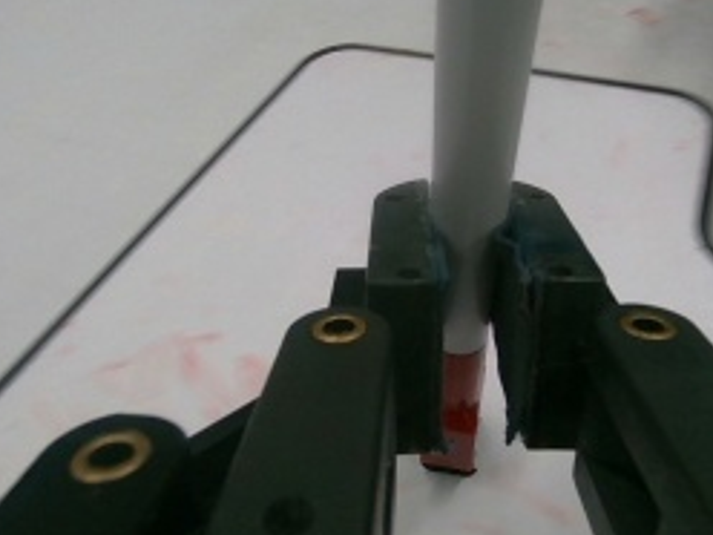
Input: More than 20 centimetres between the camera and the grey marker located at (484, 148)?
Output: nope
Input: What's the camera-distance offset of pixel (70, 286) beyond pixel (674, 309) (cm)? Digits only.
Output: 4
Input: How much distance separates the camera from pixel (383, 33) (cm)? Digits only.
Output: 28
Input: What's farther from the viewpoint: pixel (452, 73) or pixel (708, 484)?
Output: pixel (452, 73)
Input: i need the depth for pixel (467, 412)
Use cm. Digits only.
Output: 11
Input: How far is pixel (125, 107) from where the picture was taken (cm)? Digits only.
Output: 26
Input: How long would a straight line from the grey marker located at (484, 148) to pixel (674, 309) be (cm)? Digits only.
Output: 10
Input: Now find how far pixel (125, 107) is from pixel (467, 412). Use cm. Digits only.
Output: 21
